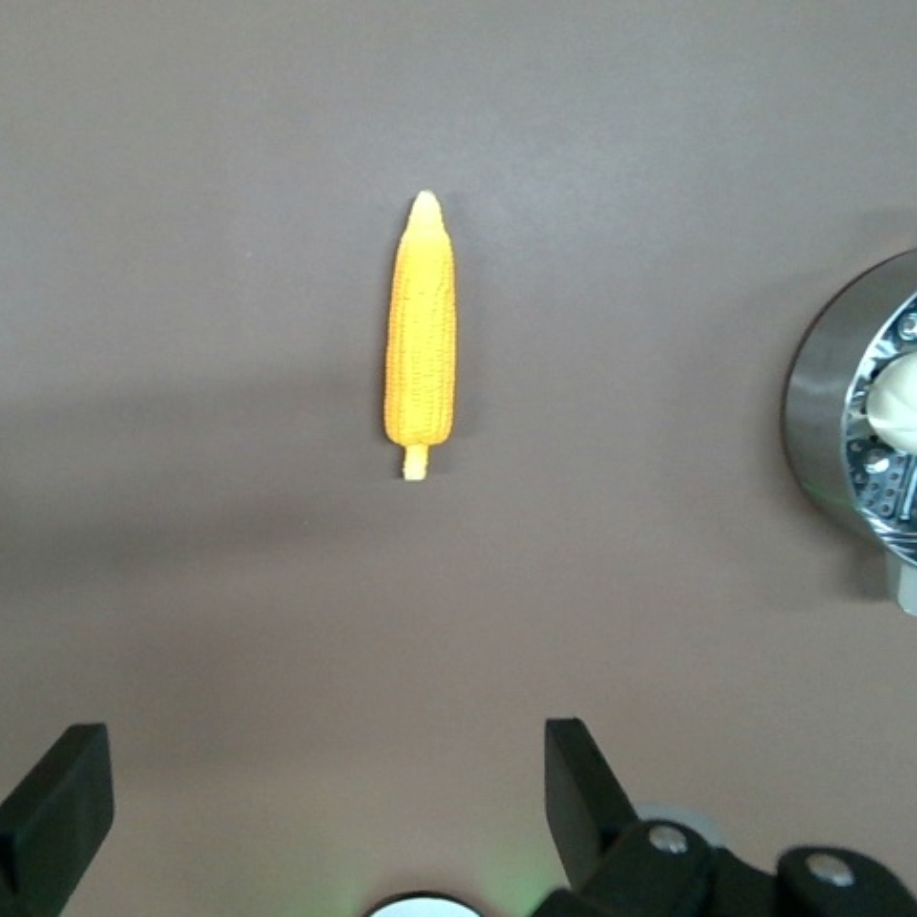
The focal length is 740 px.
(1) Suppose you drive the end effector forward by 20cm. Would you still come up short of the corn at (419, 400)?
Solution: yes
(2) What planar move lines the claw up with the corn, no forward motion (cm)?
Solution: 4.3cm right; 6.0cm up
